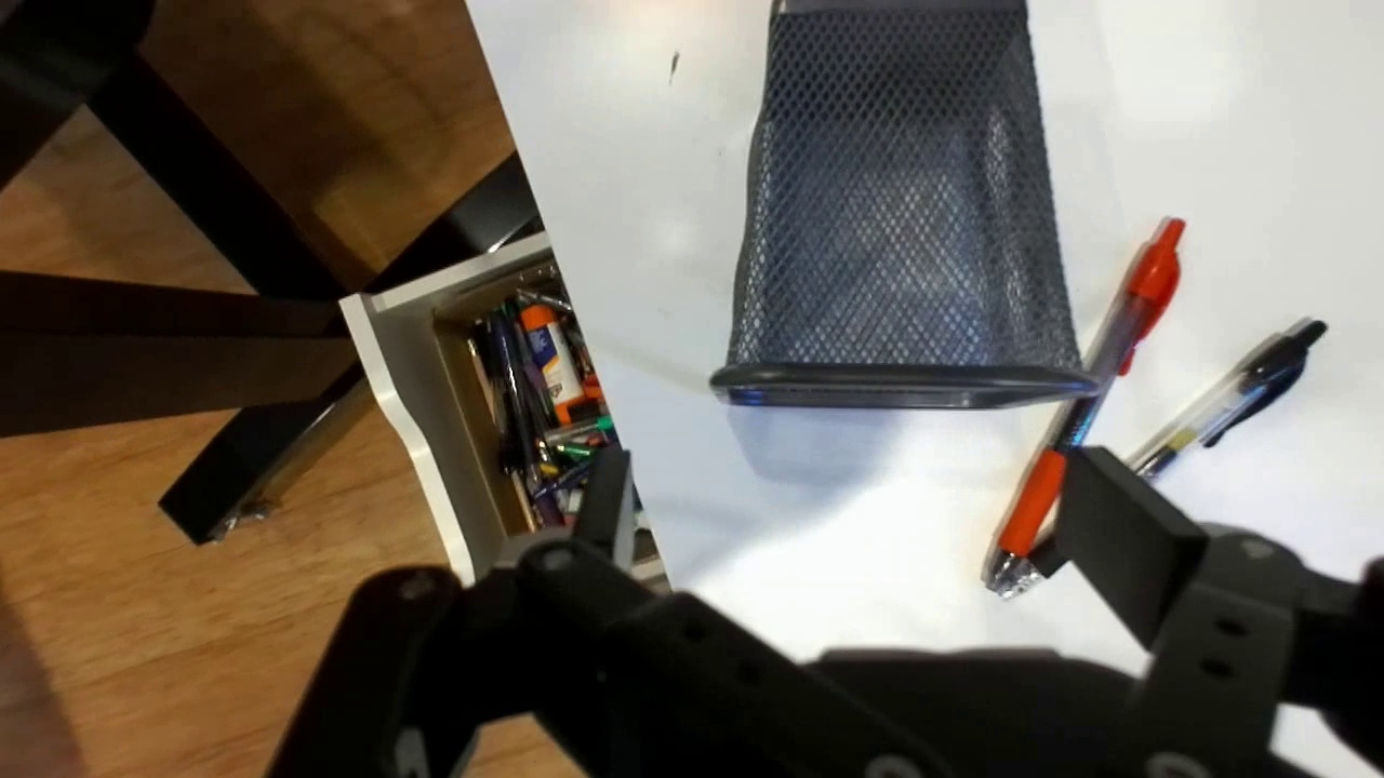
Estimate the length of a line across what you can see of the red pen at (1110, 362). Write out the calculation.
True size ≈ 14.6 cm
Edges: (999, 592), (1180, 220)
Size in pixels = √((1180 − 999)² + (592 − 220)²) = 414 px
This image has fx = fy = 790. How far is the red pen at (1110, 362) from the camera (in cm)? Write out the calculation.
Depth = focal length × true size ÷ size in pixels = 790 × 14.6 ÷ 414 = 27.9 cm
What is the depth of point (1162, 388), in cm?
28.4
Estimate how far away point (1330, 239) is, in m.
0.28
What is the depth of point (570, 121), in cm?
29.4
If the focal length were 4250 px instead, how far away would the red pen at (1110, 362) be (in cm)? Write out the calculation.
Depth = focal length × true size ÷ size in pixels = 4250 × 14.6 ÷ 414 = 149.9 cm
